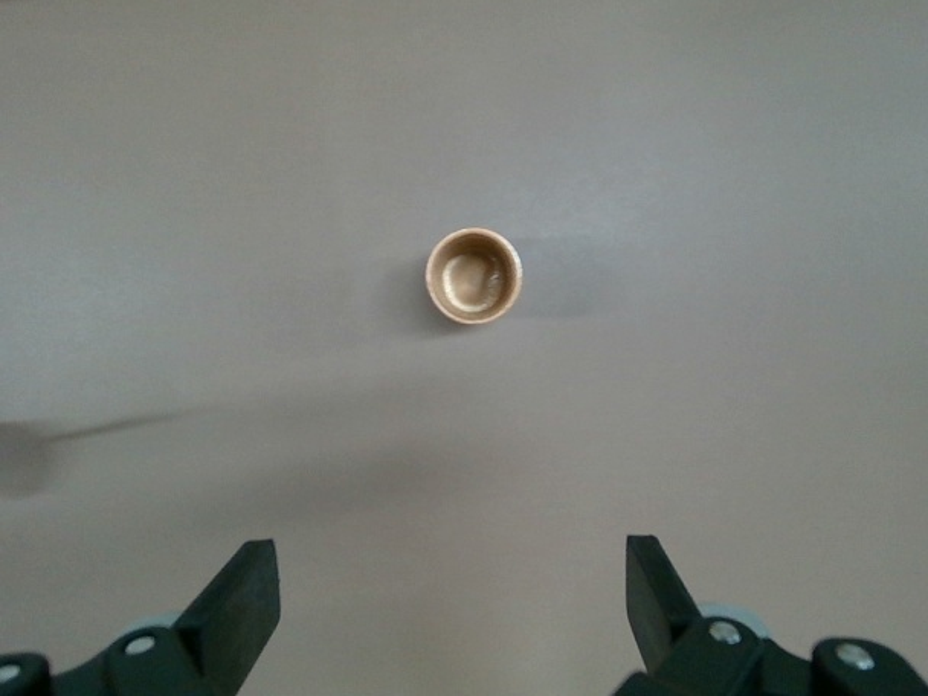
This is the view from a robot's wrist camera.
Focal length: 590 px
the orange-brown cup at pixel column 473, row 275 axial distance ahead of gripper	0.444 m
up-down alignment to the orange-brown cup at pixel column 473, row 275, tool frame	up: 0.066 m
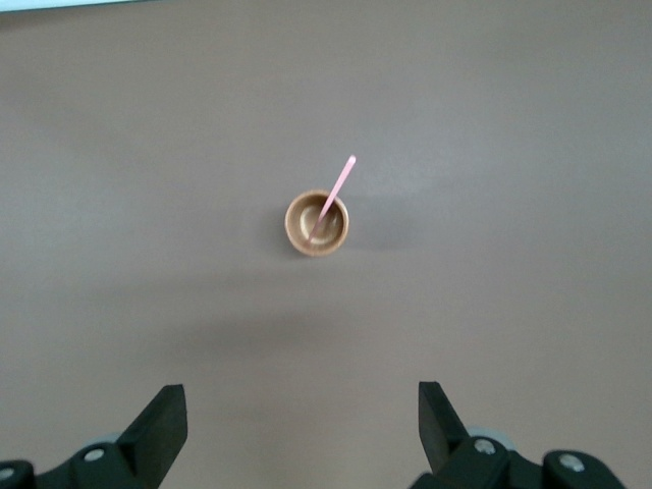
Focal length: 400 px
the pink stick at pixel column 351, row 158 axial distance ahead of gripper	0.413 m
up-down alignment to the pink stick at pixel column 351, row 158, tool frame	up: 0.137 m
